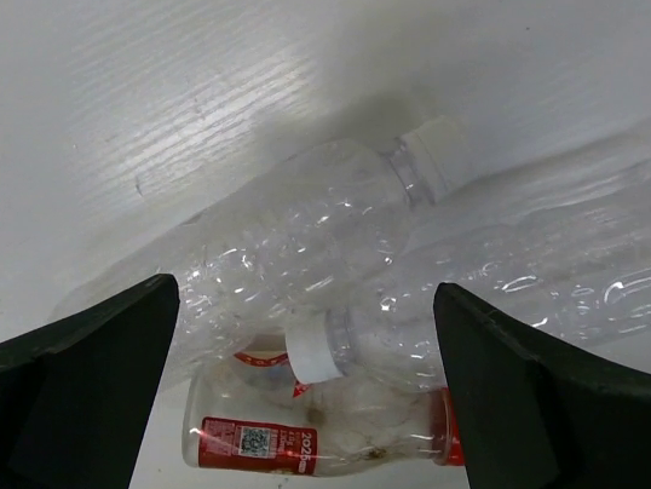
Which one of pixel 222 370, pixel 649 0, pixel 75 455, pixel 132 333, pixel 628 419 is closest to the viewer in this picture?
pixel 628 419

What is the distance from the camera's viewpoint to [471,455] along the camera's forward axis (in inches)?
4.45

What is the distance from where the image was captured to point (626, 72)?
215mm

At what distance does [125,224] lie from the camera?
0.244m

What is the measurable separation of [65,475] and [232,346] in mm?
176

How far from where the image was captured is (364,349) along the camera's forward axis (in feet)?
0.868

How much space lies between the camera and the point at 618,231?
0.786ft

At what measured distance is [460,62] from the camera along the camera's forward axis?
0.706ft

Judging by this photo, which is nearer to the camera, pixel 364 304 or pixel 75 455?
pixel 75 455

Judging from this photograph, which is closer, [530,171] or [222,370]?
[530,171]

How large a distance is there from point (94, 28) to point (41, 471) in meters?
0.200

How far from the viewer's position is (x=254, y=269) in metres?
0.250

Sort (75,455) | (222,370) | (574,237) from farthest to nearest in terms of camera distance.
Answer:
(222,370)
(574,237)
(75,455)

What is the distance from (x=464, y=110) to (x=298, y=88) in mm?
78

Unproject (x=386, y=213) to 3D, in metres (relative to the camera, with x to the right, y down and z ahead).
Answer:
(0.031, -0.016, 0.239)

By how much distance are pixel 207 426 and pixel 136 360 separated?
0.390 feet

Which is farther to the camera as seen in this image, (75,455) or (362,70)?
(362,70)

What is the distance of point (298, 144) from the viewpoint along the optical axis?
229 millimetres

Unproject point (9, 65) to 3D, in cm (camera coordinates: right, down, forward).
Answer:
(-14.9, -8.4, 21.9)

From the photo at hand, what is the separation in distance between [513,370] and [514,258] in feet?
0.562

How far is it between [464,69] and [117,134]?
167 millimetres

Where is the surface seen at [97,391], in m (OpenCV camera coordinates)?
(-0.048, 0.031, 0.100)

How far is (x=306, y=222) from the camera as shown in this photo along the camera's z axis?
0.791 ft
